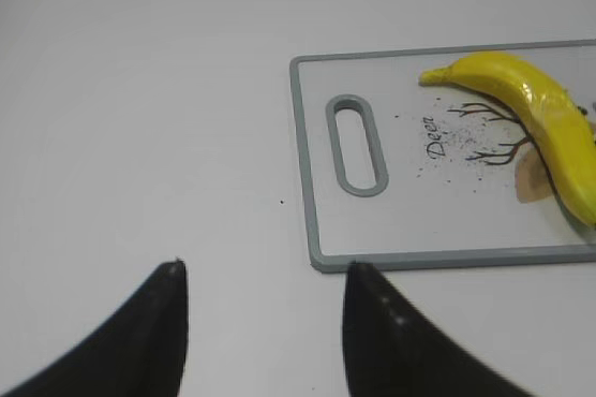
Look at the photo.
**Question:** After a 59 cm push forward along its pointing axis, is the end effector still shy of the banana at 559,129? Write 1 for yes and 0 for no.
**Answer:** 0

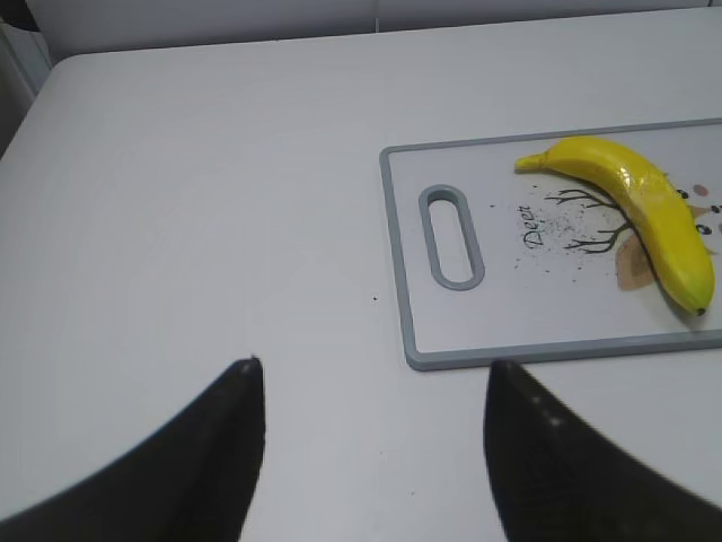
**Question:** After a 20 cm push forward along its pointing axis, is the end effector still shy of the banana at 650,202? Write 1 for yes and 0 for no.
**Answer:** 1

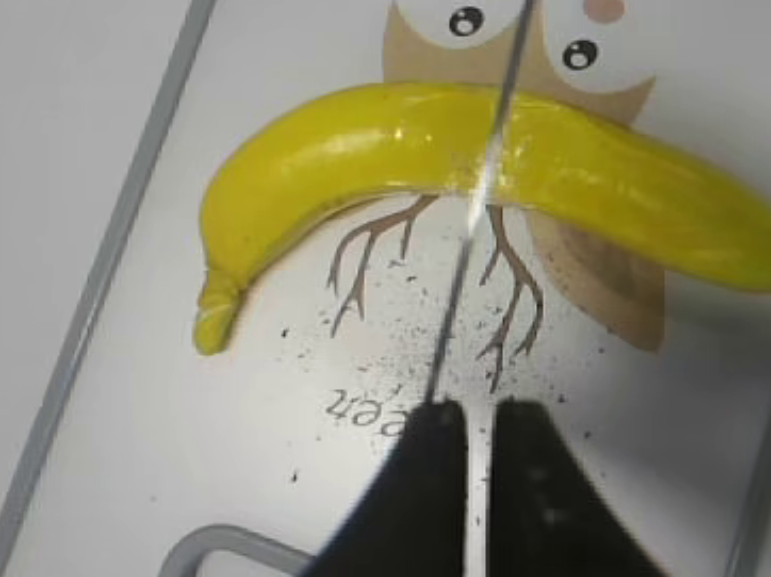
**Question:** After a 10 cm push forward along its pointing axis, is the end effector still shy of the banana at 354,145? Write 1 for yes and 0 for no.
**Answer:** 1

